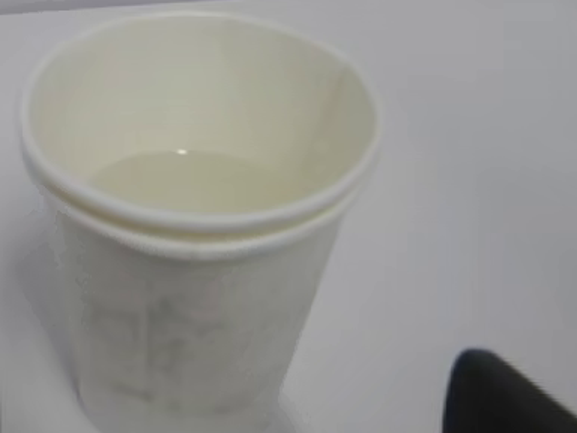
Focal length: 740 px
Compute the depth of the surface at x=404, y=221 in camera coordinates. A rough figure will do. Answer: 26 centimetres
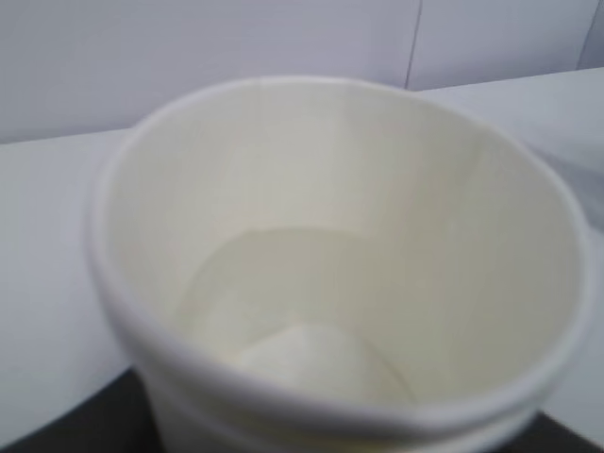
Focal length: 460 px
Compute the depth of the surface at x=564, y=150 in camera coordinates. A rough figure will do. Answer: 34 centimetres
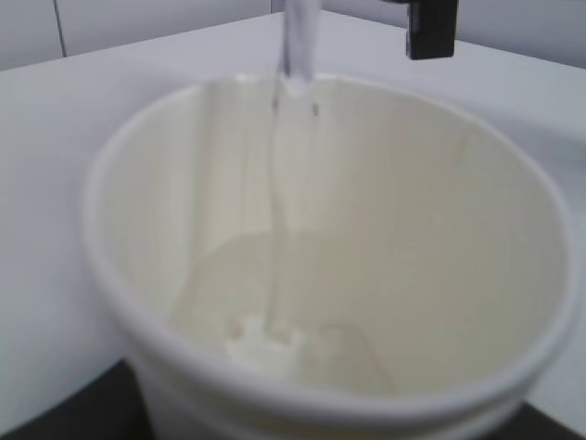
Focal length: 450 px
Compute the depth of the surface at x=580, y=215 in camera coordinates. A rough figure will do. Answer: 24 centimetres
